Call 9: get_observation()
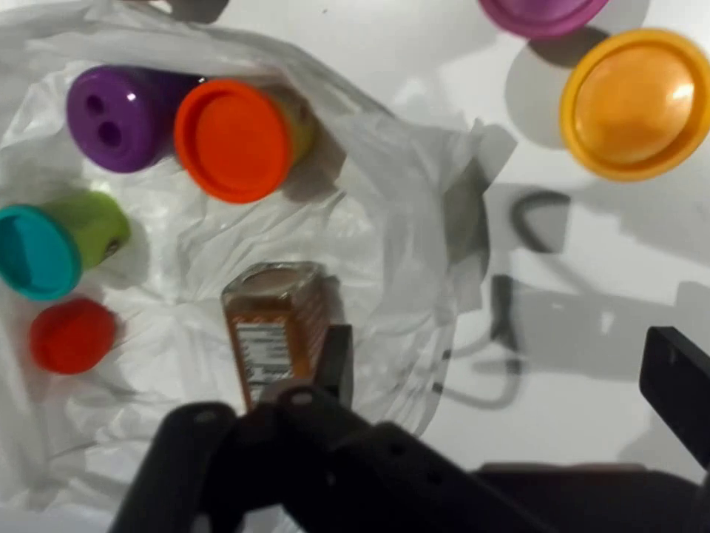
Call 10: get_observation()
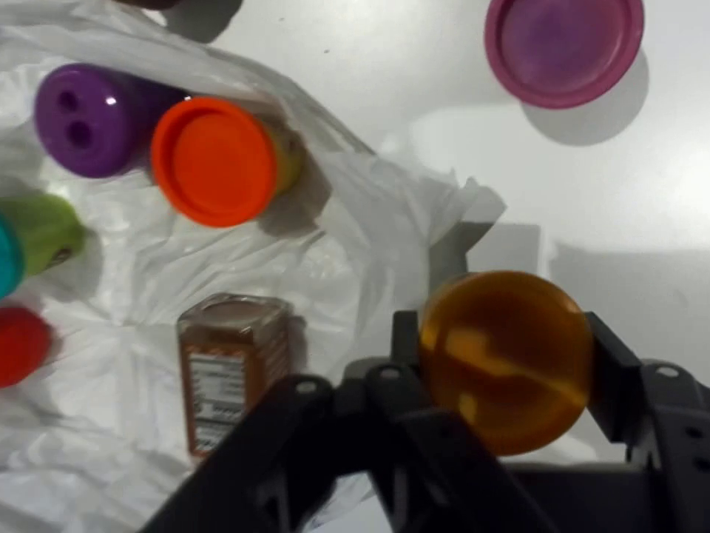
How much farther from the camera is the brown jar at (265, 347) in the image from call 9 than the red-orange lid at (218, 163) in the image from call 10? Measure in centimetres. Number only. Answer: 6
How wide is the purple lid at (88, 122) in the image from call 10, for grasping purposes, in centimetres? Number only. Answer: 5
